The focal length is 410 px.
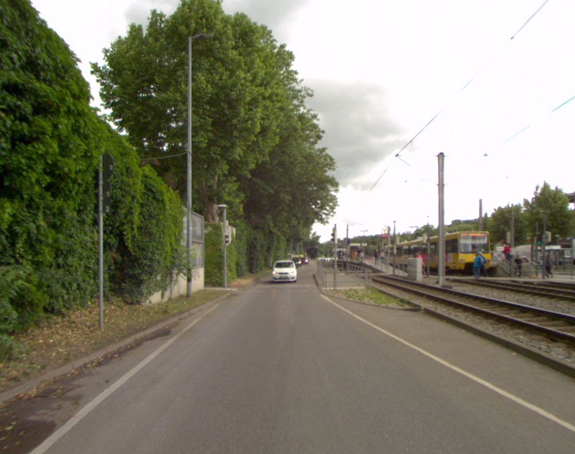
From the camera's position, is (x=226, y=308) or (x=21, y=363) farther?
(x=226, y=308)

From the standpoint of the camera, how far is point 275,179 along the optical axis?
35.0 meters

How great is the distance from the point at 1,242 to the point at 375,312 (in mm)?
9336

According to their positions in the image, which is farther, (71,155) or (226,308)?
(226,308)

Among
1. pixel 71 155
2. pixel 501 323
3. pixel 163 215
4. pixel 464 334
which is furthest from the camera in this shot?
pixel 163 215

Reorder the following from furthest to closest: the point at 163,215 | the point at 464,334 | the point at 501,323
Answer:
1. the point at 163,215
2. the point at 501,323
3. the point at 464,334

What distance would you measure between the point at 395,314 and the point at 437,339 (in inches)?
144

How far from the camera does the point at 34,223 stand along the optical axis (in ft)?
20.4

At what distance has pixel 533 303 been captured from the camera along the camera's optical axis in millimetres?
13471

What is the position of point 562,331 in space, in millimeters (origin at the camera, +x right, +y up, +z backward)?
(5852, -2252, -8809)

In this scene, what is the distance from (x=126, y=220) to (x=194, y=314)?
3338mm

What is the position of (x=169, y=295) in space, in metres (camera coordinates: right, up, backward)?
(-4.23, -2.44, -14.44)

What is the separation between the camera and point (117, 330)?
338 inches

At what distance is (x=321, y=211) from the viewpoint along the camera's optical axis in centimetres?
3832

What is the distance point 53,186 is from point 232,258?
18179 mm

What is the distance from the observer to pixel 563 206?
52093mm

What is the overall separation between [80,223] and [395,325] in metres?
7.26

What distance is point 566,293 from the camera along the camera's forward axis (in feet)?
54.3

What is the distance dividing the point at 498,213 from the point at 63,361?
66274 millimetres

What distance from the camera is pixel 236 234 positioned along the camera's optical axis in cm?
2794

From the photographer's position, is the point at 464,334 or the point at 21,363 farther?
the point at 464,334

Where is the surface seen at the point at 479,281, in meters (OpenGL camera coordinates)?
(11.78, -3.41, -25.46)

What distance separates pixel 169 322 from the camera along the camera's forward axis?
1024 centimetres
